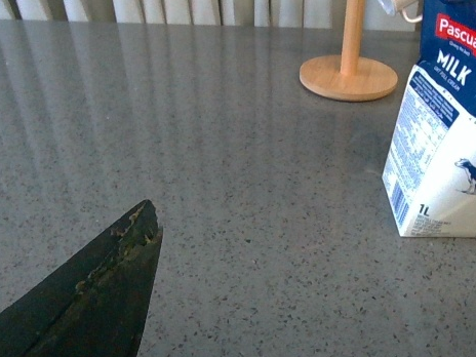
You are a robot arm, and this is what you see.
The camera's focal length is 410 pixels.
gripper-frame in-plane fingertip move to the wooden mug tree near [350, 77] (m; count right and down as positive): 0.08, 0.15
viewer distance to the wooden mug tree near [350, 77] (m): 0.53
